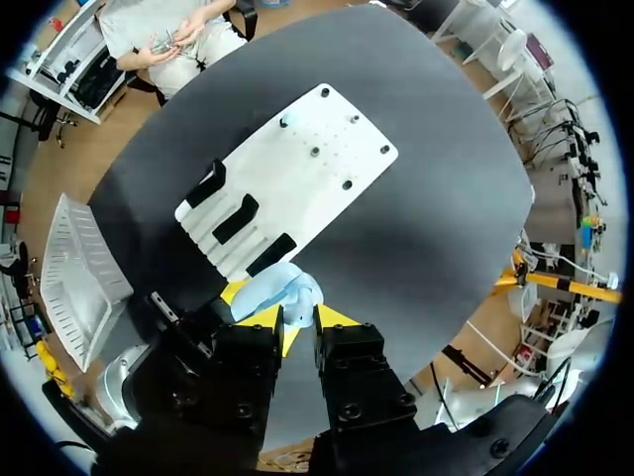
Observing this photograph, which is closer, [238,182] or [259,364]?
[259,364]

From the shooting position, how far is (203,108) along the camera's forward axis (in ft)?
0.860

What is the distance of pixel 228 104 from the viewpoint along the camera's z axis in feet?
0.866

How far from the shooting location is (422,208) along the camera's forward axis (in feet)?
0.919

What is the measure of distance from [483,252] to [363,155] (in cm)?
29.8

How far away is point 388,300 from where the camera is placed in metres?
0.279

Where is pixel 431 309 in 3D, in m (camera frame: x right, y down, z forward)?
(0.208, 0.130, 0.284)

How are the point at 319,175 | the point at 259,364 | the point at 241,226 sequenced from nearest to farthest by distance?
1. the point at 259,364
2. the point at 241,226
3. the point at 319,175

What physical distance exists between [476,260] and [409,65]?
15.62 inches

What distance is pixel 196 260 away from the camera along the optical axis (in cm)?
26.4

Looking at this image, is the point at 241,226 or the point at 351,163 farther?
the point at 351,163

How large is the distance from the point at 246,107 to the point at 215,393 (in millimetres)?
327

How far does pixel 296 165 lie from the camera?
263mm

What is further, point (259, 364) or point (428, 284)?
point (428, 284)

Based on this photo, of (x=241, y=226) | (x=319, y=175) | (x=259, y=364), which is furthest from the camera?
(x=319, y=175)

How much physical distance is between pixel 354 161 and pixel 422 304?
24.4cm

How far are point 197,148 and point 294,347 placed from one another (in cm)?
32.5

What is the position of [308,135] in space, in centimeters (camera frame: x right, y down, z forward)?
(0.4, -13.0, 26.4)

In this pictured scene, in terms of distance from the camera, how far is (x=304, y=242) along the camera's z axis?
0.265 metres

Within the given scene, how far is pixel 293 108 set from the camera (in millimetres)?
262

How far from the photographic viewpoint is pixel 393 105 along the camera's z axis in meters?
0.276

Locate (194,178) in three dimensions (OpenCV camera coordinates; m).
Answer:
(-0.158, -0.075, 0.263)

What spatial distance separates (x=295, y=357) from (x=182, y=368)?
0.188m
